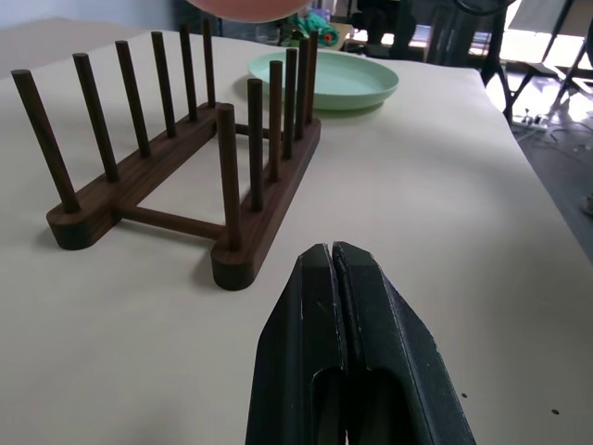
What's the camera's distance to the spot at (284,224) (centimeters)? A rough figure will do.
It's about 25 cm away.

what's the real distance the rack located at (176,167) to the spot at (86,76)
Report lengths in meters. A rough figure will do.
Around 0.10 m, point to point.

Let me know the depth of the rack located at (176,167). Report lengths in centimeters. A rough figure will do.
It's 30 cm away.

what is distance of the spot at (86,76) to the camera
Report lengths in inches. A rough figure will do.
About 9 in.

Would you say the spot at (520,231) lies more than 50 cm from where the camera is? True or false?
false

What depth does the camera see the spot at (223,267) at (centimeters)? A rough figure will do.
19 cm, roughly.

